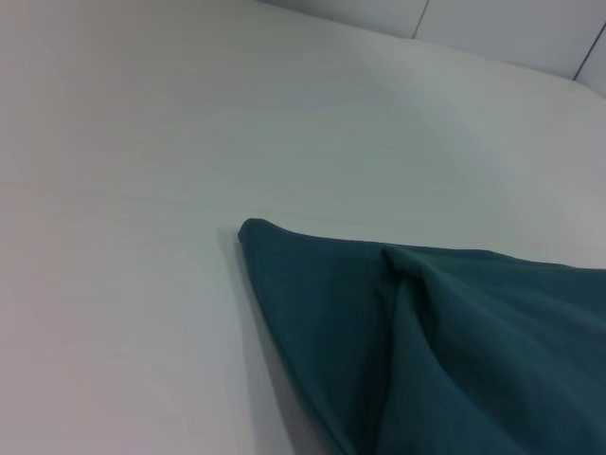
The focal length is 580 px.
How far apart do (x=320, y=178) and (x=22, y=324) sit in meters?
0.255

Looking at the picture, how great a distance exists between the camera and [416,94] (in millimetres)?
725

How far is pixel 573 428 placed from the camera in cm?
28.7

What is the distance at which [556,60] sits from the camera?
3.637ft

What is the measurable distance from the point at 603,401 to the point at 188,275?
23.6 centimetres

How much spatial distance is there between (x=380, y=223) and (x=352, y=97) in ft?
0.875

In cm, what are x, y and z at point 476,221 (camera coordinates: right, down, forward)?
(14.6, -0.8, 46.9)

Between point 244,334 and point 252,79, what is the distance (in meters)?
0.369

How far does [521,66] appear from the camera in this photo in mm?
1079

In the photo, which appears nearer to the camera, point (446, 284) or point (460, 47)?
point (446, 284)

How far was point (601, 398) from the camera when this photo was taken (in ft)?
1.055

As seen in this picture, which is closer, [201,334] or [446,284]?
[201,334]

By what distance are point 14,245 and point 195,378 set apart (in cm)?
11.5

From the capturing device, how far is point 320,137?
0.516 metres

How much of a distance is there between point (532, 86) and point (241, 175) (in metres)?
0.731

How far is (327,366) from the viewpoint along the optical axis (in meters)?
0.278

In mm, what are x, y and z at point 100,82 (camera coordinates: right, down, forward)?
(-158, -120, 470)

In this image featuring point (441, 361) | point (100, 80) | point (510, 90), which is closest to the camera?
point (441, 361)

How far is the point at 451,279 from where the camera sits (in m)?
0.359

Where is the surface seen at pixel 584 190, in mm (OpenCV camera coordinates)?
(304, -44, 615)

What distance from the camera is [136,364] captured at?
247 millimetres

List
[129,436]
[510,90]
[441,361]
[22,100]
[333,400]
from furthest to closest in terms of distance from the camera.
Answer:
[510,90] > [22,100] > [441,361] > [333,400] > [129,436]

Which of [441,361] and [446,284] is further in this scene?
[446,284]
